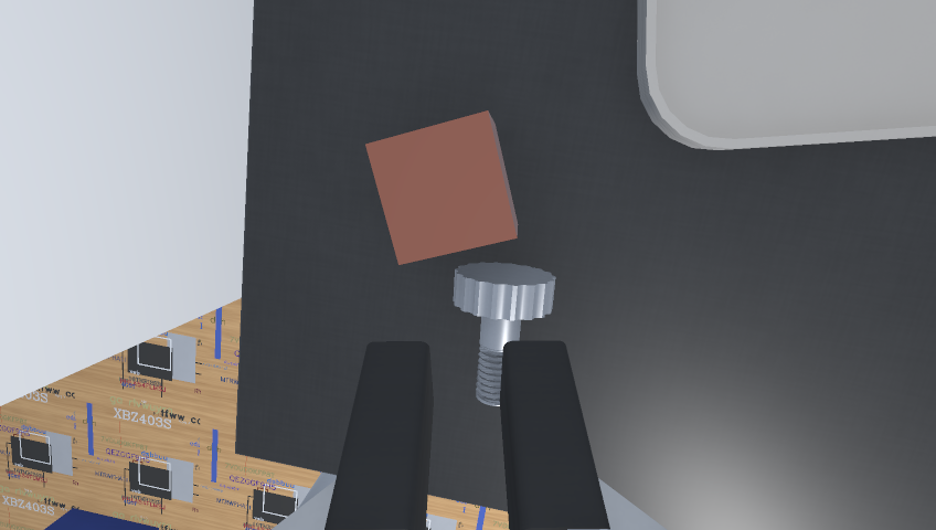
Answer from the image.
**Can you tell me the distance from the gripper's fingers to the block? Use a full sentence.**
The gap between the jaw tips and the block is about 3.1 inches.

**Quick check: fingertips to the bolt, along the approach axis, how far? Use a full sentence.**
Projected onto the approach axis, the distance from the fingertips to the bolt comes to 2.4 inches.

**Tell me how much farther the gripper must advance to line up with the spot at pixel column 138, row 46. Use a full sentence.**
The axial distance from the jaws to the spot at pixel column 138, row 46 is 10.8 inches.

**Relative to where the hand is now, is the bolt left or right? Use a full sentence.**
With the gripper as reference, the bolt sits to the right.

